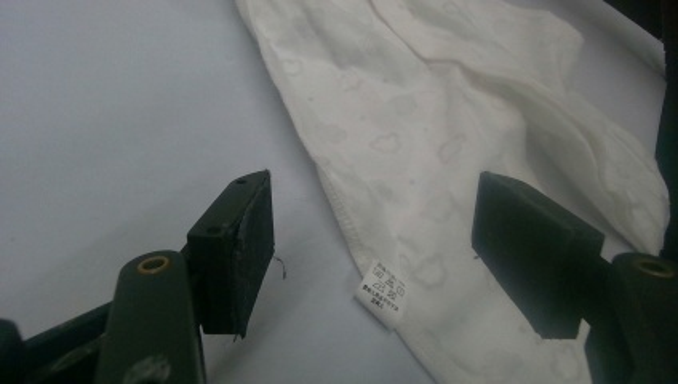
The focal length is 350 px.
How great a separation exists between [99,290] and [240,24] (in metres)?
0.15

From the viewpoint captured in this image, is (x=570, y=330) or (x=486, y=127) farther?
(x=486, y=127)

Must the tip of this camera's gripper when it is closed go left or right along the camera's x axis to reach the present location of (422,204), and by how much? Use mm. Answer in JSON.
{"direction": "right", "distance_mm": 30}

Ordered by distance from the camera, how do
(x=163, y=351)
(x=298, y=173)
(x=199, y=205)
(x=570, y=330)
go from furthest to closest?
(x=298, y=173) > (x=199, y=205) > (x=570, y=330) > (x=163, y=351)

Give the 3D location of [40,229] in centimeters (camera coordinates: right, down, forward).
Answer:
(-10.2, 1.3, 11.8)

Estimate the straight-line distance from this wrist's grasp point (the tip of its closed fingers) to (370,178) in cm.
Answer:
5.3

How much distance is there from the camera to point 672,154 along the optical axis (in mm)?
265

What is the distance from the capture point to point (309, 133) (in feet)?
0.53

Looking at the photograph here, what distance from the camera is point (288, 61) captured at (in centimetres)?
18.9

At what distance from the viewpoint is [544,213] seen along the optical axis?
77 millimetres

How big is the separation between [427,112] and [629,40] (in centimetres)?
30.5

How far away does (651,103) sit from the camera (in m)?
0.30

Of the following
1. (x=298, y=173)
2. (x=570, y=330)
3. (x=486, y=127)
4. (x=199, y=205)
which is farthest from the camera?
(x=486, y=127)

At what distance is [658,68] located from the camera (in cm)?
33.8

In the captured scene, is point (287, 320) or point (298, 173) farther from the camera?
point (298, 173)

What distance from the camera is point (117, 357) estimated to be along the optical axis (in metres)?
0.05

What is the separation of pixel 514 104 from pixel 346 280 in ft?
0.47

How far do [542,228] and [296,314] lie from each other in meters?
0.09

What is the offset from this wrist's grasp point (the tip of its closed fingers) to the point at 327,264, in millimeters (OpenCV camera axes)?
(-15, 28, 31)

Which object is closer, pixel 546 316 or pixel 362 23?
pixel 546 316

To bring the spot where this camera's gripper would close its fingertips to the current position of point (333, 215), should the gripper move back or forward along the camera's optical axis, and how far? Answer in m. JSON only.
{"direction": "forward", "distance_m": 0.043}

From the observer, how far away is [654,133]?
0.28 meters

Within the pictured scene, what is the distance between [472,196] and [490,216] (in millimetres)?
74

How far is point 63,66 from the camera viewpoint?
5.91 inches

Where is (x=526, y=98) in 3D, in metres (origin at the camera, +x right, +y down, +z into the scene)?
(0.105, -0.053, 0.194)

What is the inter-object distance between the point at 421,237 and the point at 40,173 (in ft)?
0.50

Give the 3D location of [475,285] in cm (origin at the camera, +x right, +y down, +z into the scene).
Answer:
(6.0, 4.1, 15.3)
